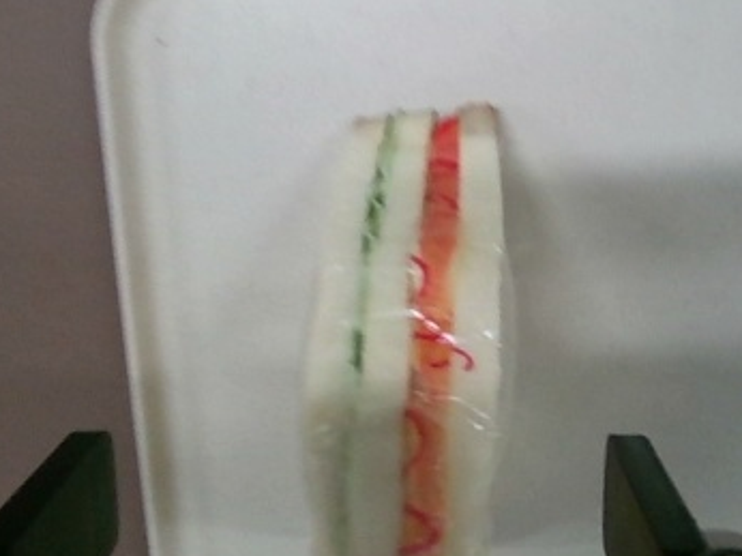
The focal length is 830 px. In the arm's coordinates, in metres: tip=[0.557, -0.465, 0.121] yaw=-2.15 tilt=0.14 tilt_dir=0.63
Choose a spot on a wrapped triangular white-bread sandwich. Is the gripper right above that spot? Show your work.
Wrapped triangular white-bread sandwich: pixel (404, 374)
Spot straight below the gripper: (391, 392)
Gap right in the picture ≈ 0.003 m
Gap up in the picture ≈ 0.003 m
Picture right, in the arm's axes = (cos(yaw), sin(yaw)) = (cos(-2.15), sin(-2.15)) = (-0.547, -0.837)
Picture up, in the arm's axes = (-sin(yaw), cos(yaw)) = (0.837, -0.547)
Move = gap right · picture right + gap up · picture up = 0.003 · (-0.547, -0.837) + 0.003 · (0.837, -0.547) = (0.001, -0.004) m
New position = tip + move = (0.557, -0.465) + (0.001, -0.004) = (0.558, -0.469) m
Length of the move = √(0.001² + (-0.004)²) = 0.004 m
Lined up (within 0.02 m)? 0.004 < 0.02, so yes
